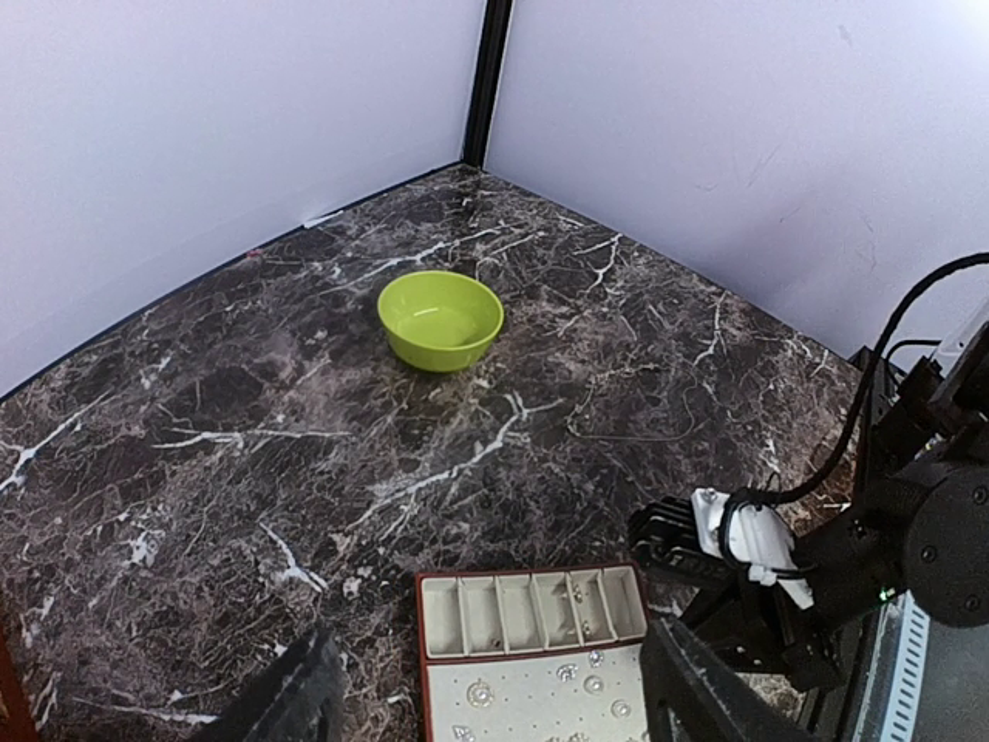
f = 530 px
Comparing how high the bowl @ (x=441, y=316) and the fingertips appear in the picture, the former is higher.
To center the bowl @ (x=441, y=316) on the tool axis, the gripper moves 4.5 cm left and 7.3 cm down.
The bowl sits 52.0 cm from the camera.
